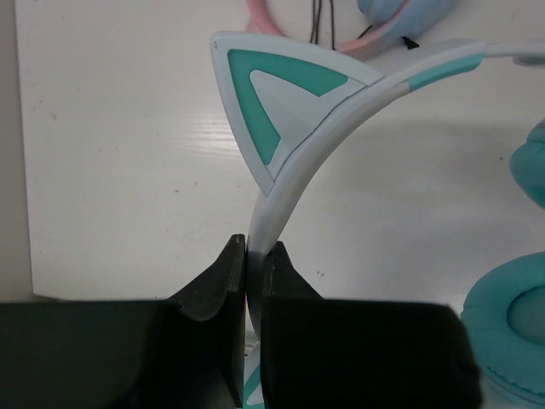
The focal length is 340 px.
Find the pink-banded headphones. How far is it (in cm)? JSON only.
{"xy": [394, 20], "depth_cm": 27.2}
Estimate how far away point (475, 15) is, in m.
0.306
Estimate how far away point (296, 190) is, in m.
0.122
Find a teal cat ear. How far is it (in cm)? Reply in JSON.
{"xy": [281, 85], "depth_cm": 11.1}
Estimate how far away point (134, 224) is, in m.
0.409
